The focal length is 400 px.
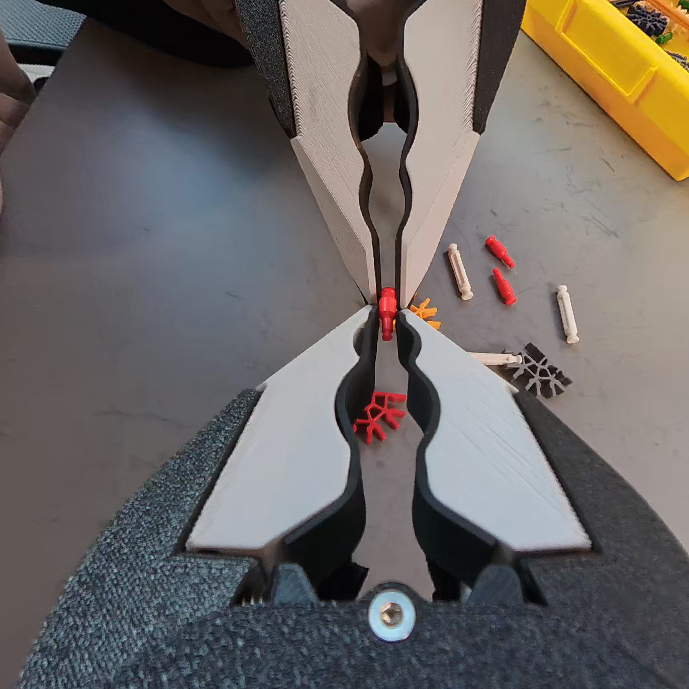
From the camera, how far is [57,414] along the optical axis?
178 millimetres

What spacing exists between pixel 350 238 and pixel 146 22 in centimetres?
23.1

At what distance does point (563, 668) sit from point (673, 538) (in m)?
0.032

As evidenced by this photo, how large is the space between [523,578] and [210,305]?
7.00 inches

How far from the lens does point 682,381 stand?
7.69 inches

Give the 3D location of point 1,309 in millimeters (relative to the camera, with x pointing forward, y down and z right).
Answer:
(196, -14, -144)

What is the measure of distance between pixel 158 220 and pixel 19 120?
112 mm

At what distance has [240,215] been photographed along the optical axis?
0.225m

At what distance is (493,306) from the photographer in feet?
0.688

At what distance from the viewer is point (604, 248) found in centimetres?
23.0

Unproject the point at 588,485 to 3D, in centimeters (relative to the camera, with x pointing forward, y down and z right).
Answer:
(6.8, 2.6, 4.5)

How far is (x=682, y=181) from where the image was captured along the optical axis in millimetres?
259

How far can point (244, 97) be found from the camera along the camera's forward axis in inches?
10.35

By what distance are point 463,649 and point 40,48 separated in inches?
16.61

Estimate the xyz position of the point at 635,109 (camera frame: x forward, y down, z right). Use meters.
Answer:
(0.255, -0.158, 0.199)

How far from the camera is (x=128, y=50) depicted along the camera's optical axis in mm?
271

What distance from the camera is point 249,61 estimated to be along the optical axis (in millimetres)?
273
